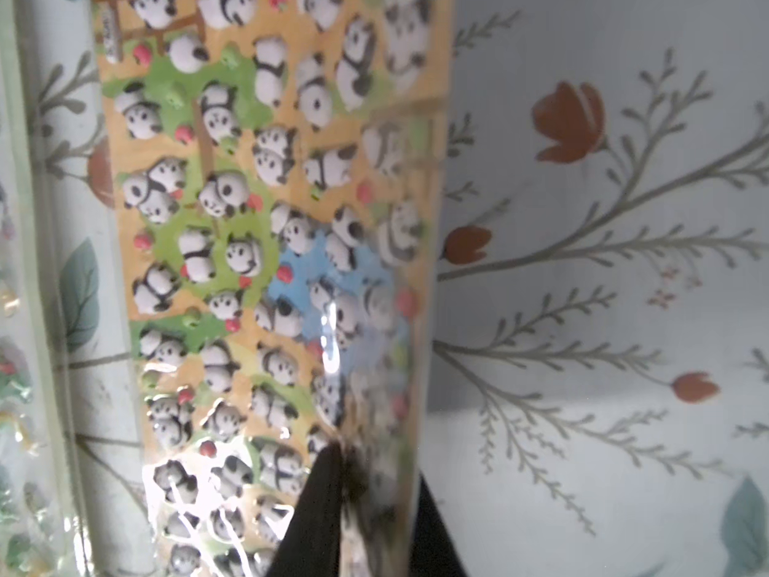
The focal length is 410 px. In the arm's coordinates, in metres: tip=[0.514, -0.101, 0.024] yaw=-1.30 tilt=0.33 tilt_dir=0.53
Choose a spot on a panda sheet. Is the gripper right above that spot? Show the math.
Panda sheet: pixel (259, 181)
Spot straight below the gripper: (376, 442)
Error right in the image ≈ -0.026 m
Error up in the image ≈ 0.062 m
Image right, in the arm's axes = (cos(yaw), sin(yaw)) = (cos(-1.30), sin(-1.30)) = (0.267, -0.964)
Image up, in the arm's axes = (-sin(yaw), cos(yaw)) = (0.964, 0.267)
Move = error right × image right + error up × image up = -0.026 × (0.267, -0.964) + 0.062 × (0.964, 0.267) = (0.053, 0.042) m
Goal = tip + move = (0.514, -0.101) + (0.053, 0.042) = (0.567, -0.059) m
Distance to move = √(0.053² + 0.042²) = 0.068 m
Lined up (within 0.02 m)? 0.068 ≥ 0.02, so no
